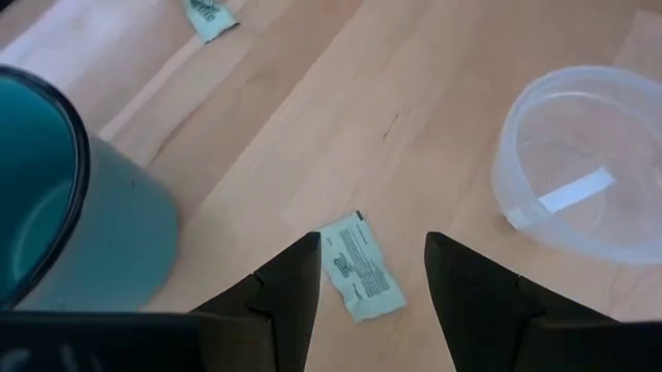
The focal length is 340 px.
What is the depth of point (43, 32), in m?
0.261
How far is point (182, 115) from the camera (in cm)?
23.9
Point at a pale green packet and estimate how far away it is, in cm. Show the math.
Position in the image: (353, 261)
Opposite edges: (334, 222), (380, 314)
Apparent span = sqrt((380 - 334)^2 + (314 - 222)^2) = 103 px
Actual span ≈ 6.1 cm
Depth = focal length * actual span / apparent span = 340 * 6.1 / 103 = 20.1 cm
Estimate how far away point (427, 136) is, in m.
0.235
